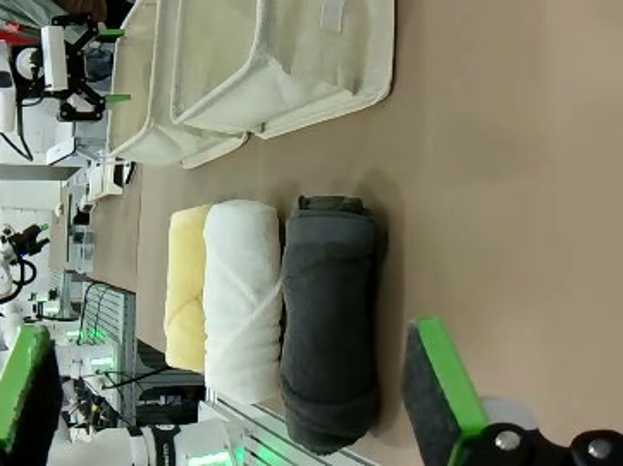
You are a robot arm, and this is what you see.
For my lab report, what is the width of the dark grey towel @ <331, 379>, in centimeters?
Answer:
7.2 cm
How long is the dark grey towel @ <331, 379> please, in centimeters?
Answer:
21.1 cm
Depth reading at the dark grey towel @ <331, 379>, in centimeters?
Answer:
46.8 cm
